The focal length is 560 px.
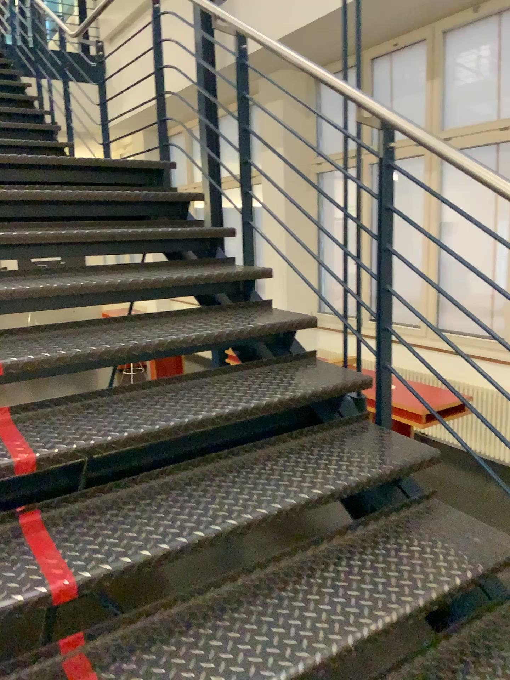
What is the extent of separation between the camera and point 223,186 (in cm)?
262

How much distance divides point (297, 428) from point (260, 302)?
626 millimetres

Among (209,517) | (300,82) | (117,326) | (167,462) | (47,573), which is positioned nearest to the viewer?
(47,573)

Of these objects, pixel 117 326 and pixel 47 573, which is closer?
pixel 47 573

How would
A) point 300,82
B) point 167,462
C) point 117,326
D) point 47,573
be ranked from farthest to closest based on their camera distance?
point 300,82 → point 117,326 → point 167,462 → point 47,573

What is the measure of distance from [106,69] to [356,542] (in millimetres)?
3598

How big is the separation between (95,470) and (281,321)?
859 mm

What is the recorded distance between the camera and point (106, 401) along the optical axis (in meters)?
1.65

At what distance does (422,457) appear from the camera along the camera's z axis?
68.7 inches

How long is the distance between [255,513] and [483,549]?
621 millimetres

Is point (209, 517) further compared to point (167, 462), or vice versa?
point (167, 462)

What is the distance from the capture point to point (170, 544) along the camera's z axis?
1.27m

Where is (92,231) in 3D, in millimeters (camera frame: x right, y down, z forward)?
(-647, -408, 2271)

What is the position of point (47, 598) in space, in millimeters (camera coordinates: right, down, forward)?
(-412, 530, 1128)

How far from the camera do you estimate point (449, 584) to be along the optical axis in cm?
138

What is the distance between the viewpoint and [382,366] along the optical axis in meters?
1.90

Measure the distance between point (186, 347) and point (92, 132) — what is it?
2722 millimetres

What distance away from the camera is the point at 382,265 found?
1921 millimetres

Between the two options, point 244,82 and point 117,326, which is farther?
point 244,82

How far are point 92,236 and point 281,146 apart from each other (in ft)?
2.77

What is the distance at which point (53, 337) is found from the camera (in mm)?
1749

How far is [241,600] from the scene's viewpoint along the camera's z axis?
4.28ft

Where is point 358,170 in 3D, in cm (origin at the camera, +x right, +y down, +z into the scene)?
(37, -58, 201)
